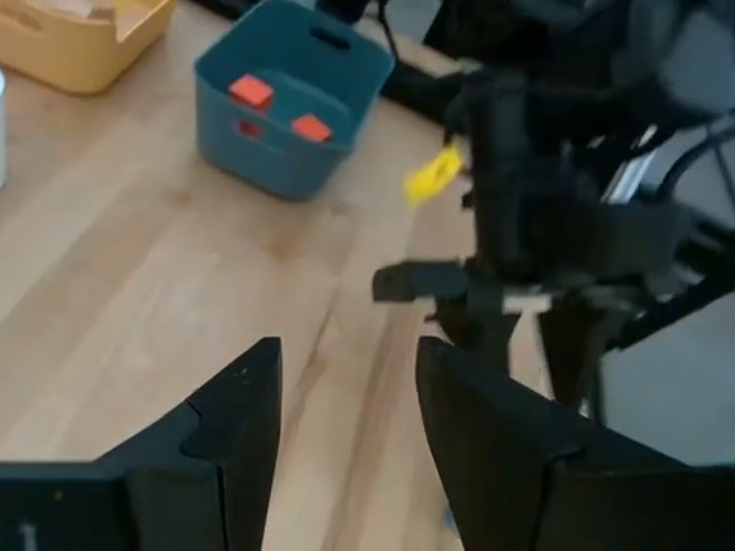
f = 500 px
After going 24 in forward, am I still short of the yellow bin located at (69, 40)? True or false?
=> false
How far left or right should I steer the arm to line up with the yellow bin located at (69, 40)?
=> left by 7.6 in
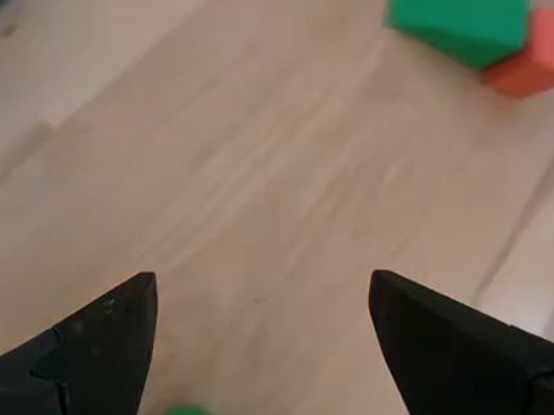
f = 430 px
After going 3 in forward, am I still short of the small green block located at (468, 19)? True or false?
=> true
How far left or right should I steer the arm to line up with the small green block located at (468, 19)?
=> right by 4.3 in
